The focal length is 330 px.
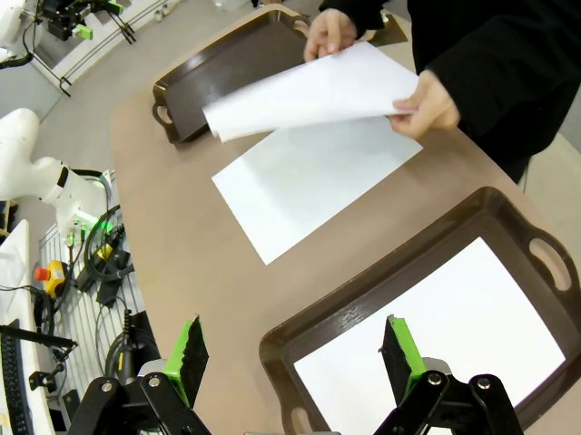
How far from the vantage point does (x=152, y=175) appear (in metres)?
0.639

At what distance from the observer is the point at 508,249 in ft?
1.209

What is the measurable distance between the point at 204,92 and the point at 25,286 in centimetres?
81.5

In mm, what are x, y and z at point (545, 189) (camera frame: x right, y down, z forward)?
(1155, -175, 1176)

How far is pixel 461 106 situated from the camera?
0.334 meters

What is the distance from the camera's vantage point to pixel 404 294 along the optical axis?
1.292 feet

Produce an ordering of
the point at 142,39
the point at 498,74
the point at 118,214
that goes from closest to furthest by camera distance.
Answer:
the point at 498,74 → the point at 118,214 → the point at 142,39

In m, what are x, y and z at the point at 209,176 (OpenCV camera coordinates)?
(-0.152, -0.095, 0.585)

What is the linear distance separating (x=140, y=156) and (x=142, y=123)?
0.376 feet

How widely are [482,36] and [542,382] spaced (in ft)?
1.429

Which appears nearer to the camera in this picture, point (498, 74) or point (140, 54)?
point (498, 74)

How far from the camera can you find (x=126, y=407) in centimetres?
8.5

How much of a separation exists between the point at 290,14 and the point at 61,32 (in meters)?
0.541

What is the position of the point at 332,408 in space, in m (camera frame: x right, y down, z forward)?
(0.050, 0.224, 0.363)

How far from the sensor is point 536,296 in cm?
33.3

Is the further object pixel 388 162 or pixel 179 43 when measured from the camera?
pixel 179 43

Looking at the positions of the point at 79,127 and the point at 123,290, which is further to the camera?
the point at 79,127

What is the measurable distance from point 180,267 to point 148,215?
0.149 m

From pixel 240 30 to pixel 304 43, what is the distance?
0.668 ft

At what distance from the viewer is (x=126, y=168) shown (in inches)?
26.93

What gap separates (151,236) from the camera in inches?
22.58

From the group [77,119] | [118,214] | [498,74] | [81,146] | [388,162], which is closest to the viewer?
[498,74]

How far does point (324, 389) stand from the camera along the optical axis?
37.6cm
